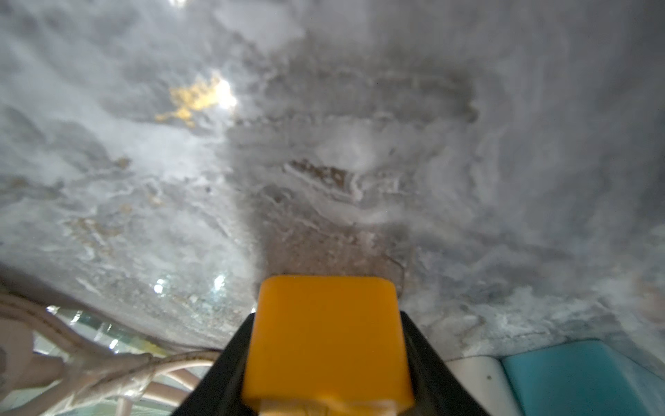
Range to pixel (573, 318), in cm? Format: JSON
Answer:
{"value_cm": 10.0}
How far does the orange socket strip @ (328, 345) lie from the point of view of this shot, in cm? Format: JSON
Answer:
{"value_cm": 6.6}
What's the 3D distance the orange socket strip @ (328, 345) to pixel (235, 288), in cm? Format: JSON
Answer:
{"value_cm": 4.2}
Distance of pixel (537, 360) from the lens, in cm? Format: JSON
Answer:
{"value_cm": 12.9}
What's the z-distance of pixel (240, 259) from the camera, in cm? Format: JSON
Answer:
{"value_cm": 7.4}
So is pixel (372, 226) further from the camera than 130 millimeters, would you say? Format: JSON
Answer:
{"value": false}
